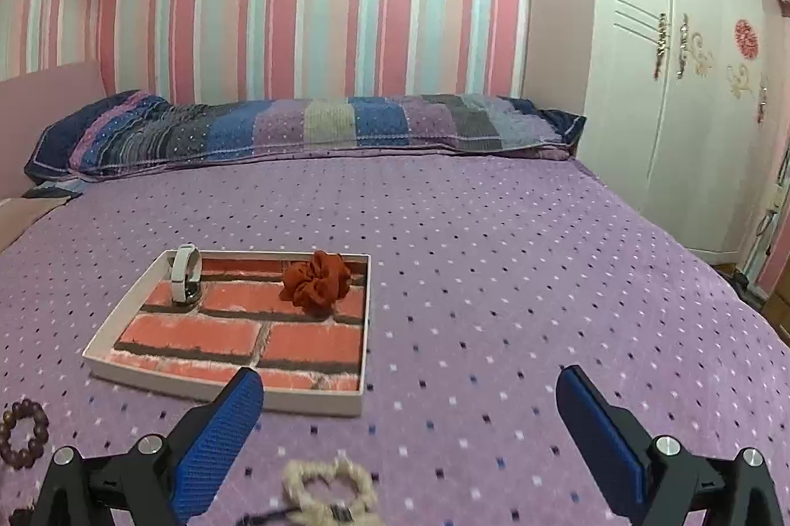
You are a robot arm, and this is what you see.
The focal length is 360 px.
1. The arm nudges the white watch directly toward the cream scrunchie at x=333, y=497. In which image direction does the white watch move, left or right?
Right
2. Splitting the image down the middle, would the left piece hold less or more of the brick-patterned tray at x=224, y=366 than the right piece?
More
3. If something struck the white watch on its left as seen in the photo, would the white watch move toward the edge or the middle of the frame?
The middle
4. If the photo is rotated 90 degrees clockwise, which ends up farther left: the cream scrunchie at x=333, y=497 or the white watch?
The cream scrunchie
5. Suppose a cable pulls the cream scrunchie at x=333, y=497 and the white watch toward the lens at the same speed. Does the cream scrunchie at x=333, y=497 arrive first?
Yes
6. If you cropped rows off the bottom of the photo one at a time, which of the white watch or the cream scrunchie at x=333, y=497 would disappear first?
The cream scrunchie
